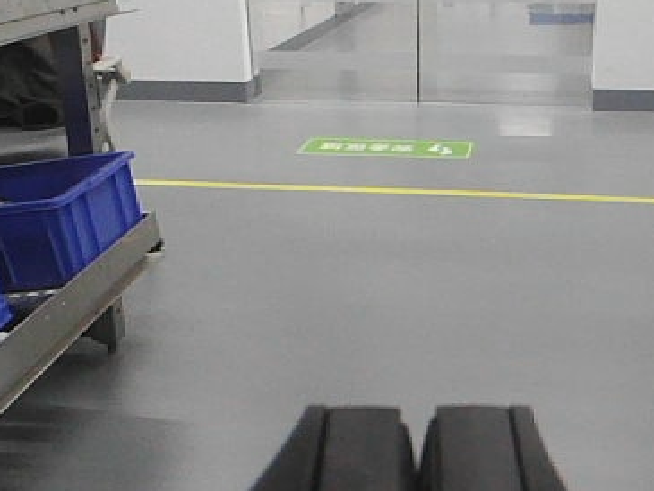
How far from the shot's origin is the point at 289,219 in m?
2.91

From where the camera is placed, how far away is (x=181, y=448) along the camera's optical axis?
1731 millimetres

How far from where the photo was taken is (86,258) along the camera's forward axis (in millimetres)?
1711

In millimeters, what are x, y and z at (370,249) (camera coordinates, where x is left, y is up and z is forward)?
(-129, -13, 2643)

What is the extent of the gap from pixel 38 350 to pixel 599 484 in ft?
3.23

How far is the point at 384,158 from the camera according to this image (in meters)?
3.57

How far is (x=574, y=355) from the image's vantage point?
1.99 metres

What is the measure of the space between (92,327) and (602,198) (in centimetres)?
179.3

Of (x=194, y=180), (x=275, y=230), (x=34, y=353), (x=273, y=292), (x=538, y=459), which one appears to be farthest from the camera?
(x=194, y=180)

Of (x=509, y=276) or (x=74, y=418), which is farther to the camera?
(x=509, y=276)

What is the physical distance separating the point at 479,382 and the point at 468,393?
0.04 metres

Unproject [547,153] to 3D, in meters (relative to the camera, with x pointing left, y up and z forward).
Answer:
(-0.906, 0.380, 3.555)

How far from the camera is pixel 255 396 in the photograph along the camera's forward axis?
189.5cm

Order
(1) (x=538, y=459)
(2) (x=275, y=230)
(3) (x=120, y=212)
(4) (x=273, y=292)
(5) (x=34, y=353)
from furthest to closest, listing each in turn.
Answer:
(2) (x=275, y=230), (4) (x=273, y=292), (3) (x=120, y=212), (5) (x=34, y=353), (1) (x=538, y=459)

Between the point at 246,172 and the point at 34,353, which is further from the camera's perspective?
the point at 246,172

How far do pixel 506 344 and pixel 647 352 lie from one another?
1.060 feet

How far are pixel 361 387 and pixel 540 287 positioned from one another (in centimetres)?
69.2

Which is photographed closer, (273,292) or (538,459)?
(538,459)

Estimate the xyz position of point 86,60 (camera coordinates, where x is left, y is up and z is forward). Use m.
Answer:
(0.520, 0.406, 1.963)

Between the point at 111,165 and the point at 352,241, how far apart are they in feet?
3.42

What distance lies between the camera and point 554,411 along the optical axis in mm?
1782

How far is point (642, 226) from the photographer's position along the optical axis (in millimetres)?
2738

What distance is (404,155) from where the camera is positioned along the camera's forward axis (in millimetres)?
3592
